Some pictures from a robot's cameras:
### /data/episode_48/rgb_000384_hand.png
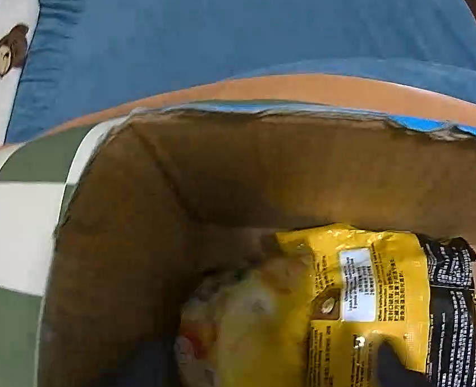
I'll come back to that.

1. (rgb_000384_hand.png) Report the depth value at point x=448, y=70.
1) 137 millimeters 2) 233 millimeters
2
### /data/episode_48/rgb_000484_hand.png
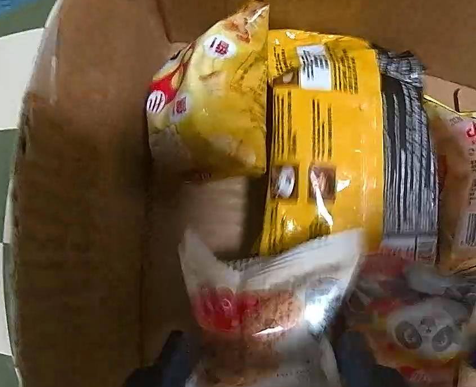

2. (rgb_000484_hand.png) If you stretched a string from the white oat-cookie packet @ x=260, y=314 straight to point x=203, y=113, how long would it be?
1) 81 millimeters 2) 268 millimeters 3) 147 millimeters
1
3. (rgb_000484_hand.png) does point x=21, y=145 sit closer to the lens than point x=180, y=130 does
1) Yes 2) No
1
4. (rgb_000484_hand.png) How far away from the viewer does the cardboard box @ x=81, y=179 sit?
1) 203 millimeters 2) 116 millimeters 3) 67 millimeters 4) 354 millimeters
2
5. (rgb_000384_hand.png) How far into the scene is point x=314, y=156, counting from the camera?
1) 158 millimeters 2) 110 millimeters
2
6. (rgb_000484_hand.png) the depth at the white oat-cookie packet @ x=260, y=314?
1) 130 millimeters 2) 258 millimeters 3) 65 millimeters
1
